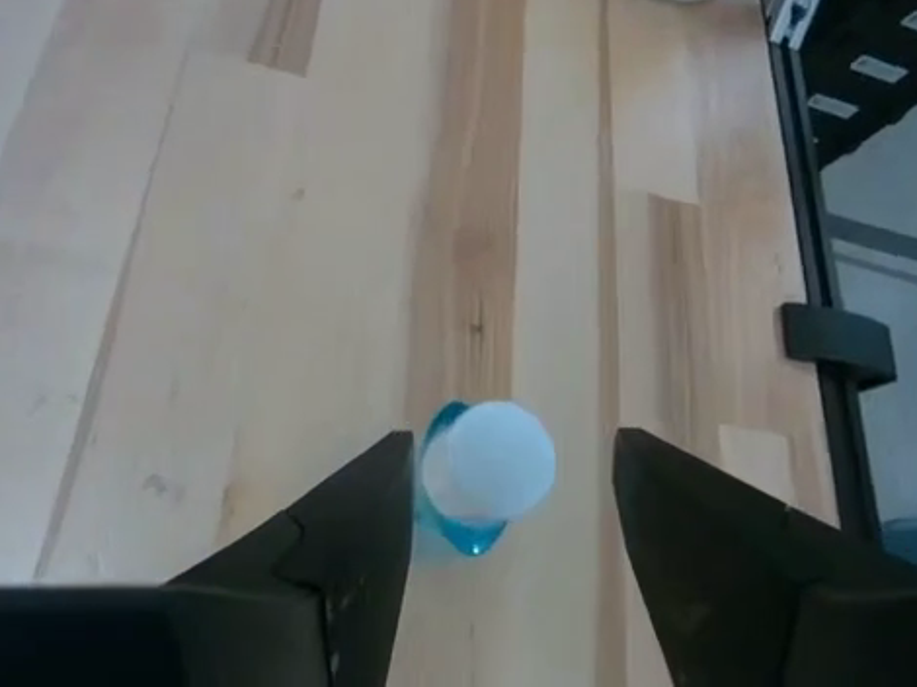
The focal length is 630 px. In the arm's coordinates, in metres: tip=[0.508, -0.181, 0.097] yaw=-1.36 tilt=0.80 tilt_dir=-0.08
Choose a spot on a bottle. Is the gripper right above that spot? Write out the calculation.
Bottle: pixel (488, 451)
Going straight down, the gripper lands at: (498, 468)
Gap right in the image ≈ -0.002 m
Gap up in the image ≈ 0.002 m
Image right, in the arm's axes = (cos(yaw), sin(yaw)) = (cos(-1.36), sin(-1.36)) = (0.209, -0.978)
Image up, in the arm's axes = (-sin(yaw), cos(yaw)) = (0.978, 0.209)
Move = gap right · image right + gap up · image up = -0.002 · (0.209, -0.978) + 0.002 · (0.978, 0.209) = (0.002, 0.002) m
Goal = tip + move = (0.508, -0.181) + (0.002, 0.002) = (0.510, -0.179) m
Length of the move = √(0.002² + 0.002²) = 0.003 m
Lined up (within 0.02 m)? 0.003 < 0.02, so yes
